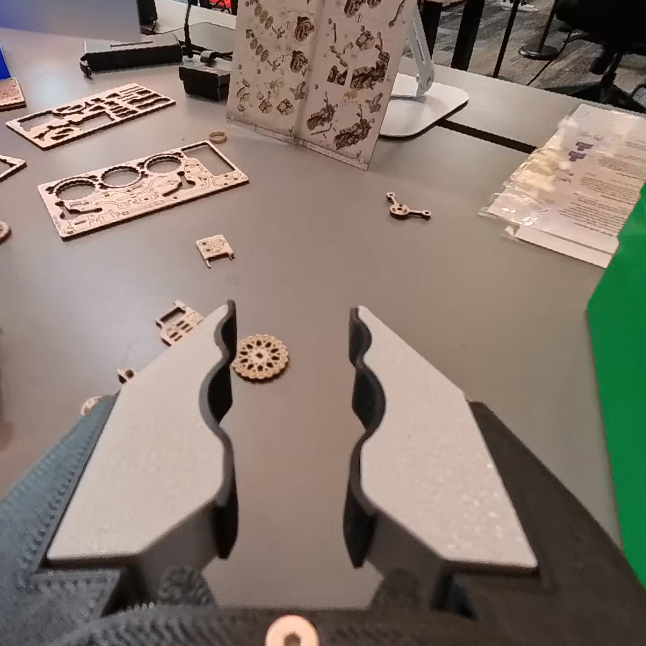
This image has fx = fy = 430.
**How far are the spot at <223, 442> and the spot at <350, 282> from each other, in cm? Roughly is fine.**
Estimated: 23 cm.

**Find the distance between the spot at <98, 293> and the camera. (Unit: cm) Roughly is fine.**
Around 29 cm.

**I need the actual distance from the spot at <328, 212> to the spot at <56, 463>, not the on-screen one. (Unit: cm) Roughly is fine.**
That's roughly 32 cm.

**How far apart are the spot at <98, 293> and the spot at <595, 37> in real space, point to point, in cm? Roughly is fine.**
Roughly 239 cm.

